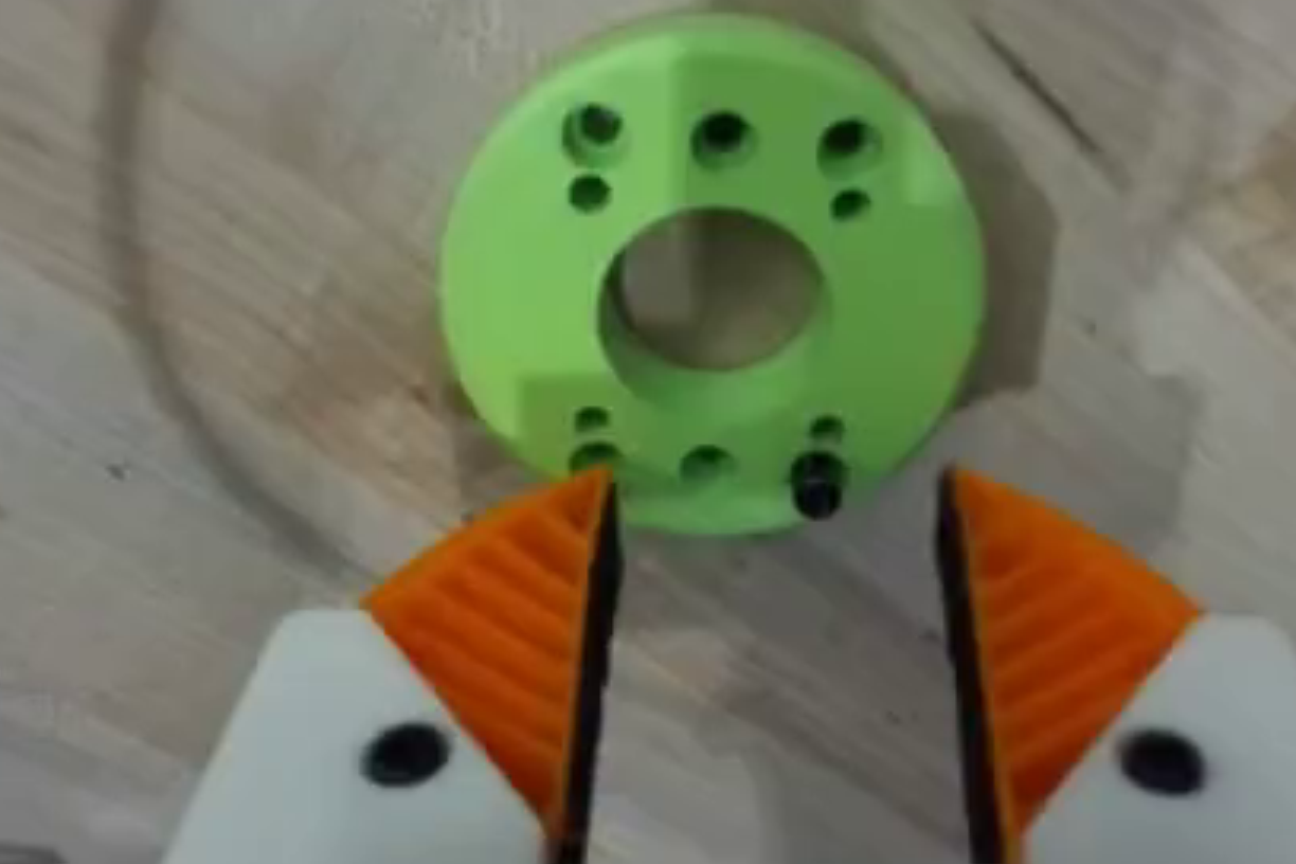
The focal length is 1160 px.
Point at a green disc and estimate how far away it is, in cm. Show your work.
Pixel: (709, 109)
Edges: (483, 144), (950, 402)
Size in pixels = √((950 − 483)² + (402 − 144)²) = 534 px
Physical size ≈ 8.5 cm
Distance = focal length × physical size ÷ size in pixels = 1160 × 8.5 ÷ 534 = 18.5 cm
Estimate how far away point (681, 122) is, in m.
0.170
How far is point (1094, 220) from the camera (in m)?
0.201
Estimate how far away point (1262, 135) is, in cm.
19.4
